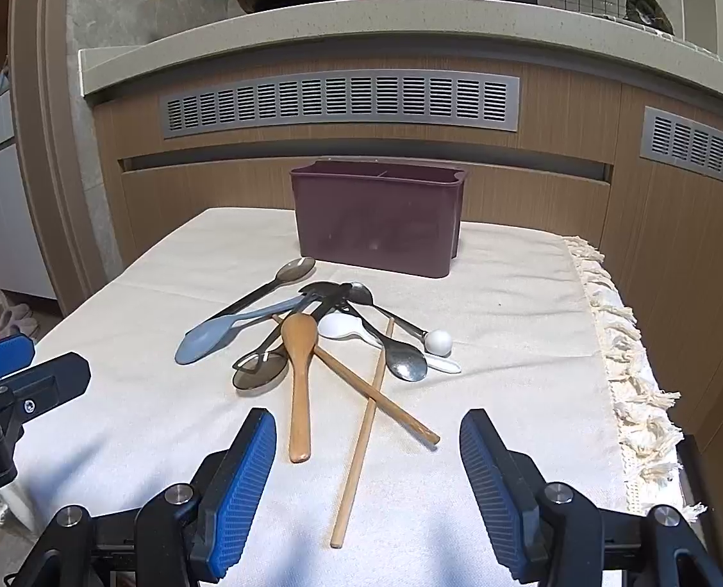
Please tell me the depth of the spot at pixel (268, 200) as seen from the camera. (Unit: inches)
Somewhere near 25.0in.
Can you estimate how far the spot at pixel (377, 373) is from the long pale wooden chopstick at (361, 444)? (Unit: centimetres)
My estimate is 6.6cm.
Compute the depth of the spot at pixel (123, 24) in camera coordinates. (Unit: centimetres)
Somewhere near 61.3cm.
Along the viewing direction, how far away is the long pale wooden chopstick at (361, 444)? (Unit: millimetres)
228mm, roughly.
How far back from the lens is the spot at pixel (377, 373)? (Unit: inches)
It's 11.2in away.
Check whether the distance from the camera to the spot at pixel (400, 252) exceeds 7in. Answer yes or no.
yes
